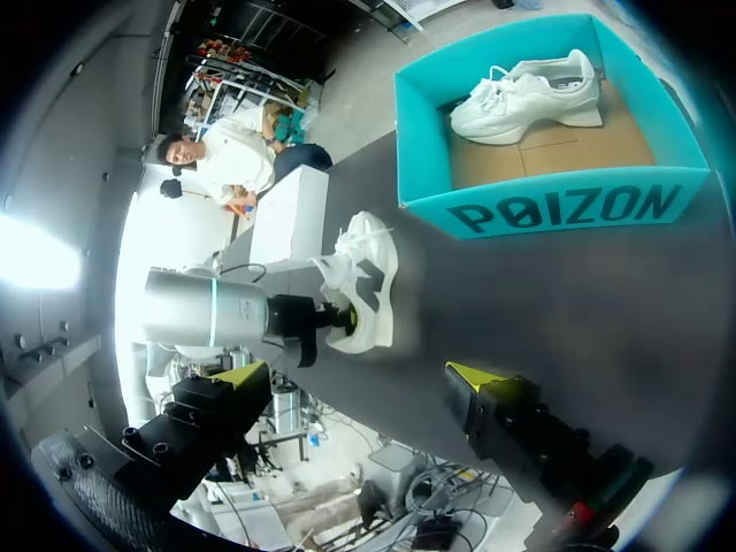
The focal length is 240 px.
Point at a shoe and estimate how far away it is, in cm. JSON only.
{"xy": [361, 269], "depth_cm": 44.7}
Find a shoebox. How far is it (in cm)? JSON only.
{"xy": [510, 198], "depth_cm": 20.8}
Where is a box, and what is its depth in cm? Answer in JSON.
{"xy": [290, 215], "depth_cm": 64.9}
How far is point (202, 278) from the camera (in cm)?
27.8
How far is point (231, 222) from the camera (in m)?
4.296
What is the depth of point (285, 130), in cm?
261.4
